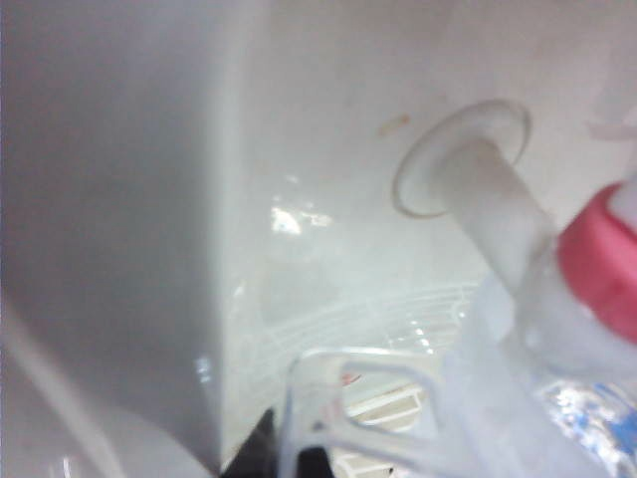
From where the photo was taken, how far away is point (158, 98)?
2.64 inches

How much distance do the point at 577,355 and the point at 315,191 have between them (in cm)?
5.4

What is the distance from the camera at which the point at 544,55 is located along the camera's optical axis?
0.090 metres

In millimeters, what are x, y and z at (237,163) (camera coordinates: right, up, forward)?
(-16, 14, 81)

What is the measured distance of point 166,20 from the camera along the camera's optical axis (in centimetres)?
6.1

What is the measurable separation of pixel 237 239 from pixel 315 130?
0.028 metres

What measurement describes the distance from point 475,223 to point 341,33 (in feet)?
0.158

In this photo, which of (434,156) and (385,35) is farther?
(434,156)

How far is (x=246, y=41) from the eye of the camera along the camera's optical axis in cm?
6.6

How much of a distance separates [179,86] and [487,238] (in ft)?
0.211

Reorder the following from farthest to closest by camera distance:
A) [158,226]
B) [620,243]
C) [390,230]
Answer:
[390,230] → [158,226] → [620,243]

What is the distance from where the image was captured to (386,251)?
0.119 meters

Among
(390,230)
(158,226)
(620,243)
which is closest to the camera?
(620,243)

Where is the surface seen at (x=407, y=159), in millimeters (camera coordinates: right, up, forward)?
(17, 17, 97)

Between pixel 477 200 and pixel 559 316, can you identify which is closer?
pixel 559 316

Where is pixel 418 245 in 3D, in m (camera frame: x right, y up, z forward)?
(0.025, -0.001, 0.124)

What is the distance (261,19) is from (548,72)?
2.46 inches

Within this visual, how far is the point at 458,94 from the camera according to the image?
89 millimetres

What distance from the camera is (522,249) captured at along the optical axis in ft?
0.277

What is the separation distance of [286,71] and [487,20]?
3.7 cm

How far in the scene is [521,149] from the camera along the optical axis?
110 mm

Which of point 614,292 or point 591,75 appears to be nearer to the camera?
point 614,292

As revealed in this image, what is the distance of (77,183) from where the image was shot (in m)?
0.071
